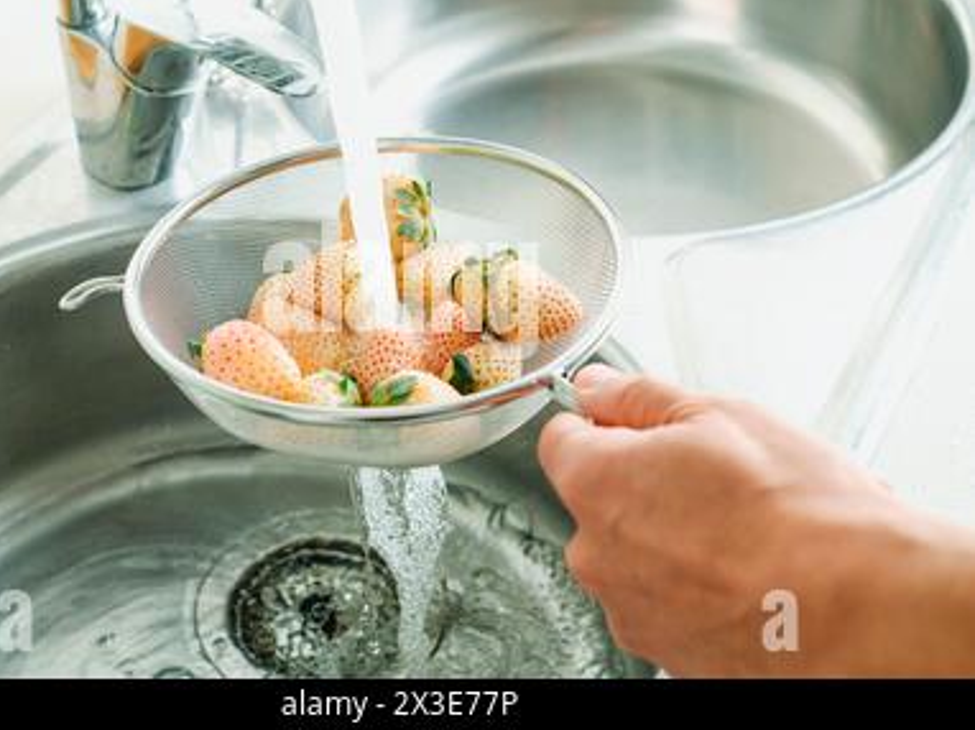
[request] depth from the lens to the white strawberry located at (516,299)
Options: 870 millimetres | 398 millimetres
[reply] 870 millimetres
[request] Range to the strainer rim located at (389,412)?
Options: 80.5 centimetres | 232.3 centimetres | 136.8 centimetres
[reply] 80.5 centimetres
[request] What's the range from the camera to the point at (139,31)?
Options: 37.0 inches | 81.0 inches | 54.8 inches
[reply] 37.0 inches
